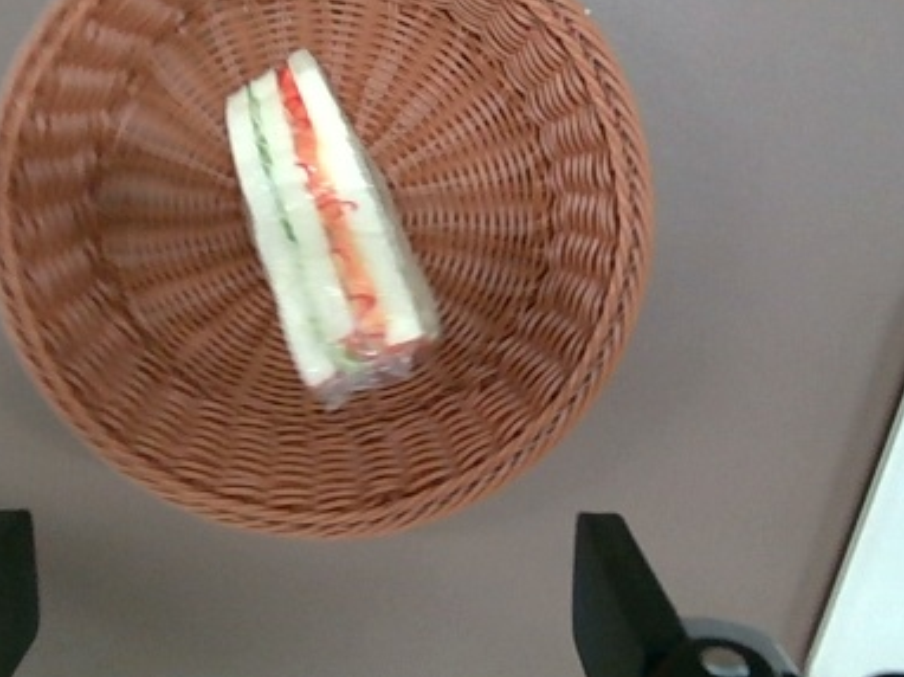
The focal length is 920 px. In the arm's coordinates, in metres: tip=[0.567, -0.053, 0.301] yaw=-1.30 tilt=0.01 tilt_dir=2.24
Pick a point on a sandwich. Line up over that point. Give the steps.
Sandwich: at (327, 233)
Where the gripper would land: (349, 292)
Error right in the image: about -0.008 m
Error up in the image: about 0.019 m
Image right, in the arm's axes = (cos(yaw), sin(yaw)) = (cos(-1.30), sin(-1.30)) = (0.267, -0.964)
Image up, in the arm's axes = (-sin(yaw), cos(yaw)) = (0.964, 0.267)
Move = error right * image right + error up * image up = -0.008 * (0.267, -0.964) + 0.019 * (0.964, 0.267) = (0.016, 0.013) m
Target = tip + move = (0.567, -0.053) + (0.016, 0.013) = (0.583, -0.040) m
Distance to move = sqrt(0.016^2 + 0.013^2) = 0.021 m
Lined up to begin with (within 0.02 m)? 0.021 >= 0.02, so no
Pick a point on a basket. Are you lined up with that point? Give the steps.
Basket: at (528, 91)
Where the gripper would land: (349, 292)
Error right in the image: about 0.081 m
Error up in the image: about 0.071 m
Image right, in the arm's axes = (cos(yaw), sin(yaw)) = (cos(-1.30), sin(-1.30)) = (0.267, -0.964)
Image up, in the arm's axes = (-sin(yaw), cos(yaw)) = (0.964, 0.267)
Move = error right * image right + error up * image up = 0.081 * (0.267, -0.964) + 0.071 * (0.964, 0.267) = (0.090, -0.059) m
Target = tip + move = (0.567, -0.053) + (0.090, -0.059) = (0.657, -0.112) m
Distance to move = sqrt(0.090^2 + (-0.059)^2) = 0.108 m
Lined up (within 0.02 m)? 0.108 >= 0.02, so no
